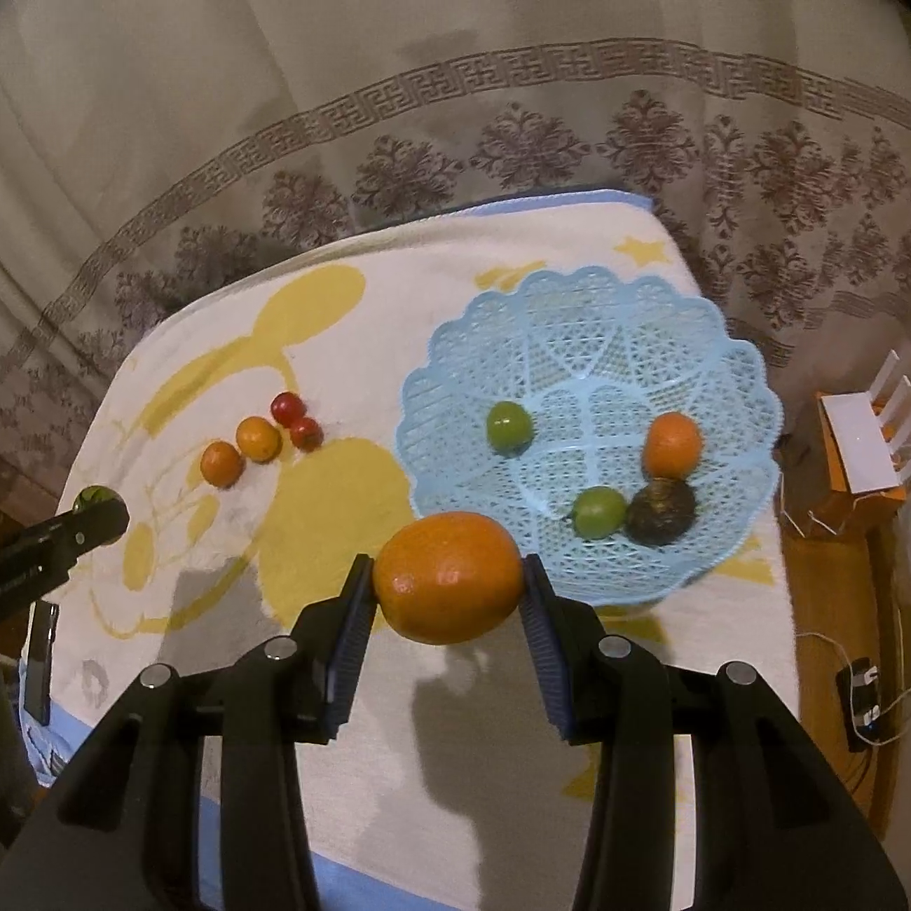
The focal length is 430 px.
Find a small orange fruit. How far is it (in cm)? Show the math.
Pixel: (446, 577)
Edges: (378, 601), (519, 554)
Size in the image = √((519 − 378)² + (601 − 554)²) = 149 px
Real size ≈ 3.8 cm
Distance from the camera = focal length × real size / size in the image = 430 × 3.8 / 149 = 11.0 cm
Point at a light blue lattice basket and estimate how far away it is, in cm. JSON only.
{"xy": [594, 352], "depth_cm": 27.9}
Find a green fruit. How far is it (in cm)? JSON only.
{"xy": [598, 507], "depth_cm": 21.5}
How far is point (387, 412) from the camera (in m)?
0.33
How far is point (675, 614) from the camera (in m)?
0.20
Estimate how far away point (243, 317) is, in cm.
48.1
